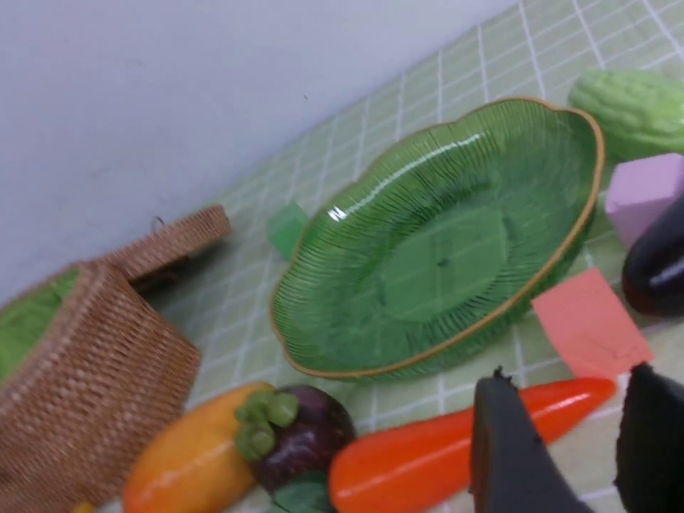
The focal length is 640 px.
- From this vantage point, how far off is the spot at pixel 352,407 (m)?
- 0.418 meters
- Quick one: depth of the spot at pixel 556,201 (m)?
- 0.431 meters
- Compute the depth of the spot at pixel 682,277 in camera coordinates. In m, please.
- 0.294 meters
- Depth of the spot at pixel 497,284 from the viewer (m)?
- 0.413 meters
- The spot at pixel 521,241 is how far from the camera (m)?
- 0.428 meters
